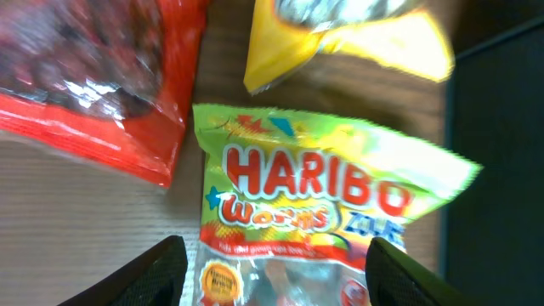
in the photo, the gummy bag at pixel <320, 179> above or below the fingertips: above
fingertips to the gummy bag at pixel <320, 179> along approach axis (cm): 5.3
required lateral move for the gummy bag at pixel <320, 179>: right
